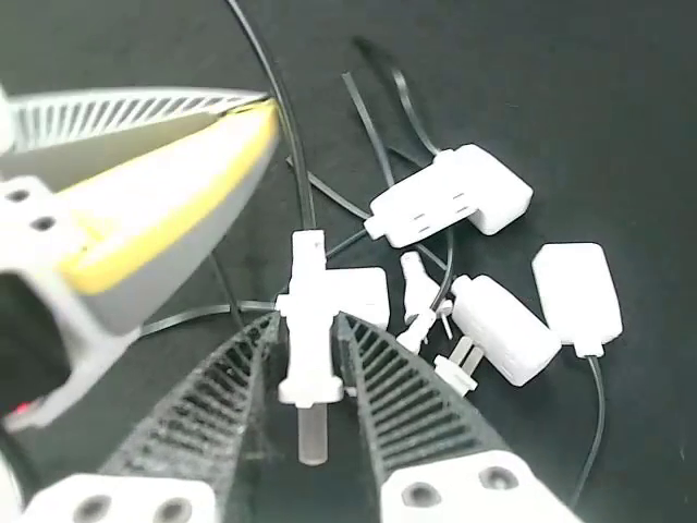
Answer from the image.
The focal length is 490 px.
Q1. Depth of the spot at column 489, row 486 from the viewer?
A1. 7.7 cm

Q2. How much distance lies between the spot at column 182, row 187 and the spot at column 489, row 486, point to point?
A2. 7.7 cm

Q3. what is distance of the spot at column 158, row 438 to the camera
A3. 8.5 cm

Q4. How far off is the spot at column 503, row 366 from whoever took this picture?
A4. 23.1 cm

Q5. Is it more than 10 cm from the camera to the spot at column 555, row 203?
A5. Yes

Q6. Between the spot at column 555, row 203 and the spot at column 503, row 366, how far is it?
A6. 10.7 cm

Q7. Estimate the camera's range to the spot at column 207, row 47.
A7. 35.4 cm

